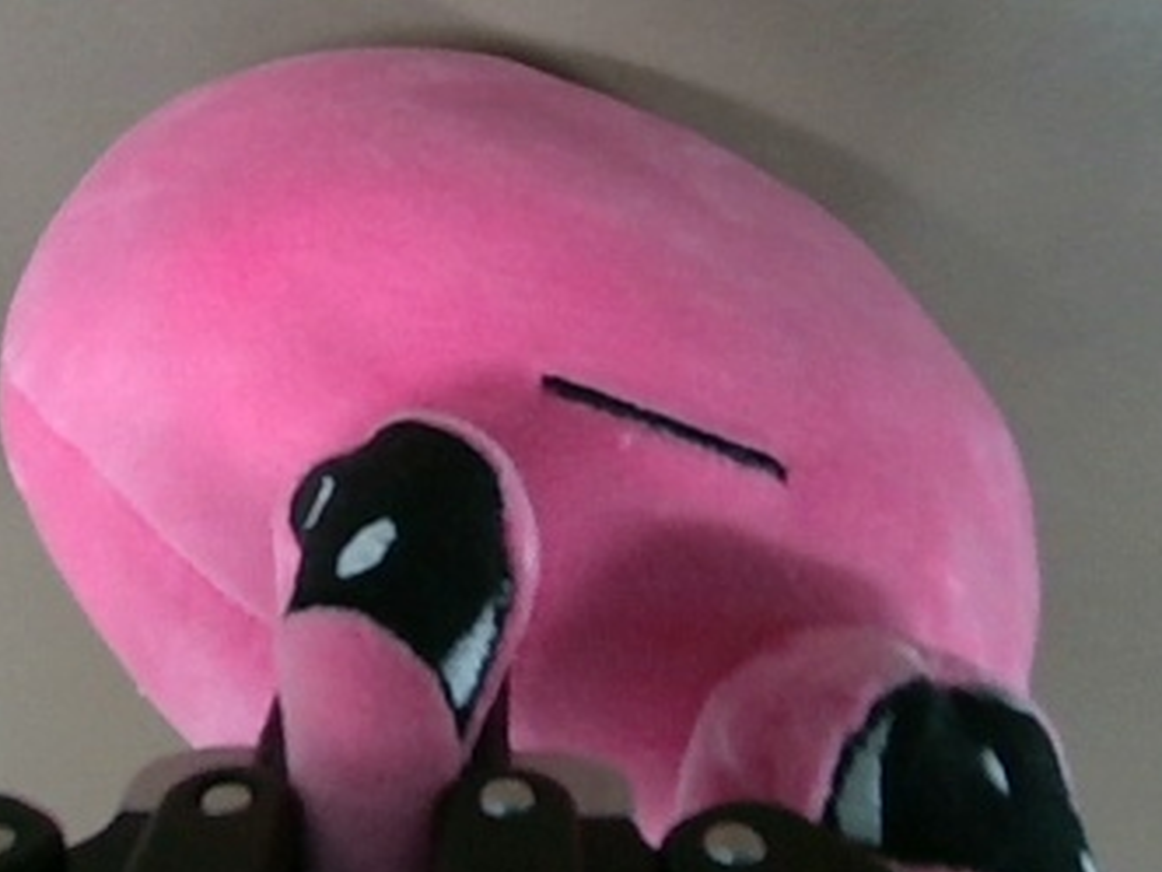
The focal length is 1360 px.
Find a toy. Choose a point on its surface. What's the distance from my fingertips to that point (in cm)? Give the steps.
Where the fingertips would meet: at (398, 749), depth ≈ 16.4 cm
Toy: at (428, 376), depth ≈ 17.7 cm
Forward = object depth − fingertip depth = 17.7 − 16.4 = 1.3 cm
Right of the fingertips ≈ 0.3 cm
Down from the fingertips ≈ -4.4 cm
Straight-line distance = √(forward² + right² + down²) = √(1.3² + 0.3² + (-4.4)²) = 4.6 cm
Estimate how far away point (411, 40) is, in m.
0.287
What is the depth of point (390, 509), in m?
0.144
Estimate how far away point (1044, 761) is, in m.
0.156
